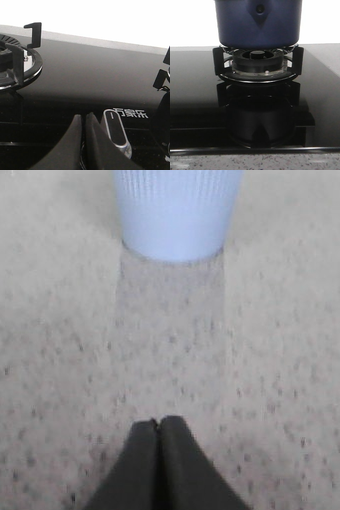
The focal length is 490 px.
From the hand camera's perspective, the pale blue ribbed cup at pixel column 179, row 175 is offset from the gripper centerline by 0.056 m up.
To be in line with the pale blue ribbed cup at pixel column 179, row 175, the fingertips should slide 0.009 m right.
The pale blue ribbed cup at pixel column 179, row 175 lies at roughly 0.219 m from the camera.
